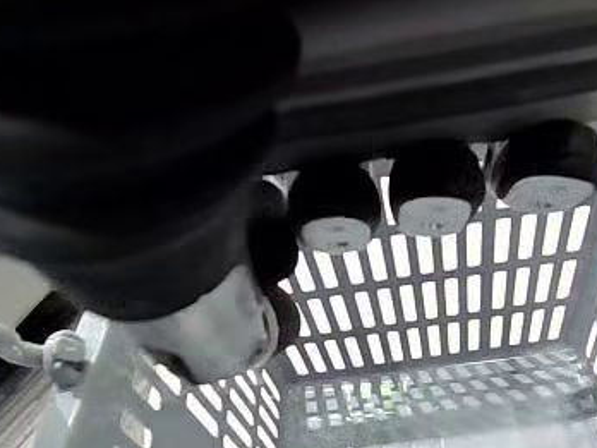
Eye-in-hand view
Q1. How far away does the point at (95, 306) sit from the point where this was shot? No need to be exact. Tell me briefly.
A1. Its depth is about 7 centimeters.

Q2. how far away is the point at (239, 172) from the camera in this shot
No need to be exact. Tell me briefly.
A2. Estimated at 6 centimeters.

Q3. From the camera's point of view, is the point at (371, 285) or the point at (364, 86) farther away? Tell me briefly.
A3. The point at (371, 285) is more distant.

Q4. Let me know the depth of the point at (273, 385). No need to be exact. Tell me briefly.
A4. About 38 centimeters.

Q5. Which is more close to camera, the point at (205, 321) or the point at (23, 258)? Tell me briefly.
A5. The point at (23, 258), it seems.

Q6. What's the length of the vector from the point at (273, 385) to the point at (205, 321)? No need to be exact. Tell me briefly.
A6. I get 31 centimeters.

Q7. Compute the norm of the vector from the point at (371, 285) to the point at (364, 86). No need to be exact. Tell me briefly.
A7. Around 27 centimeters, point to point.

